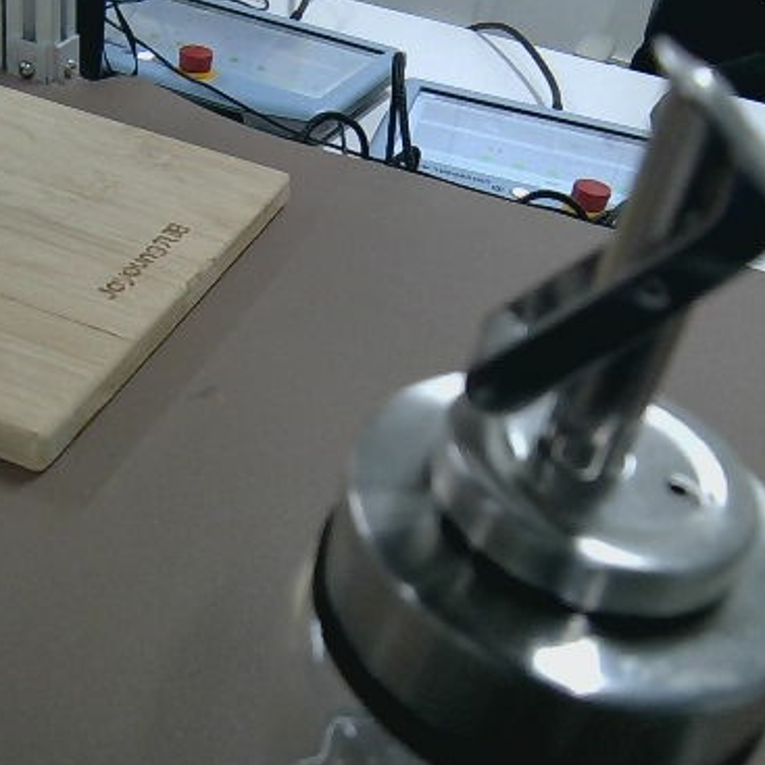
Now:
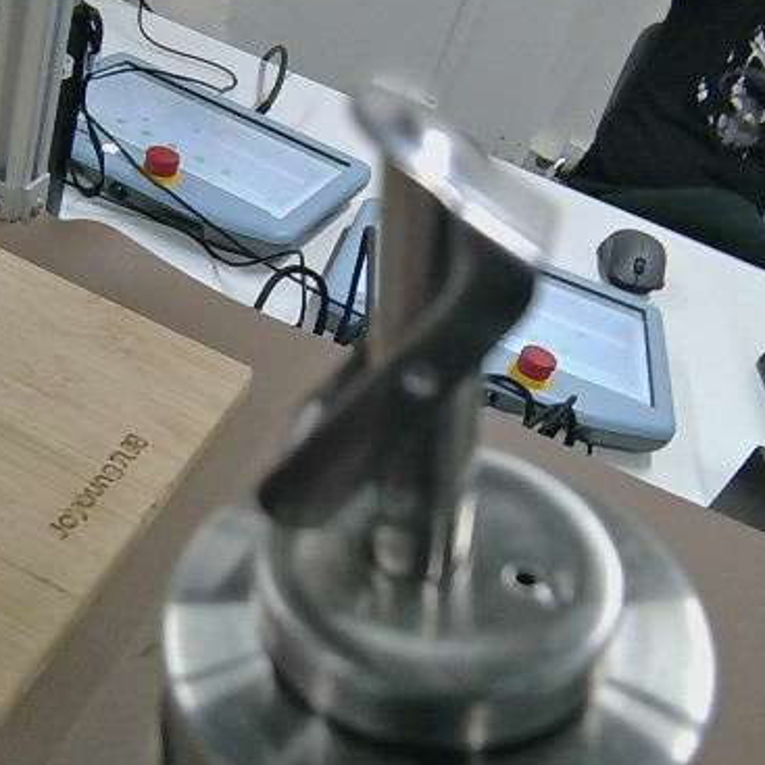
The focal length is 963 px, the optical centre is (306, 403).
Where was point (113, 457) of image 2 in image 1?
[156, 240]
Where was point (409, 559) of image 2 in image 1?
moved
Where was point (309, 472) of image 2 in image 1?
moved
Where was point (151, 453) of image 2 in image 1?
[193, 237]
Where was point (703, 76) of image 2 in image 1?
out of view
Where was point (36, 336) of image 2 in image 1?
[75, 156]
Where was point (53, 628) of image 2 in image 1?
[107, 363]
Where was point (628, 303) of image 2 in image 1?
hidden
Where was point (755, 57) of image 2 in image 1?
out of view
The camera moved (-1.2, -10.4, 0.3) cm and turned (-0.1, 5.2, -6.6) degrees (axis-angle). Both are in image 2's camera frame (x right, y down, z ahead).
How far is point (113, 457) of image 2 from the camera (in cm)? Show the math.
Match in image 1: (156, 240)
Lens distortion: small
Without the rotation = (156, 240) rotated by (0.1, -5.2, 6.6) degrees = (85, 214)
Disparity in y = 214 − 457 = -243 px
Pixels from centre = 214 − 403 = -189 px
Depth = (focal length × move down − pixels from centre × move ahead) ÷ disparity = (963 × (-10.4) − (-189) × 0.3) ÷ (-243) = (-10015.2 − (-56.7)) ÷ (-243) = -9958.5 ÷ (-243) = 41.0 cm
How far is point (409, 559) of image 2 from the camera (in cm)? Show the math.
Match in image 1: it moved, so can't triangulate
Depth by eye ≈ 14.7 cm
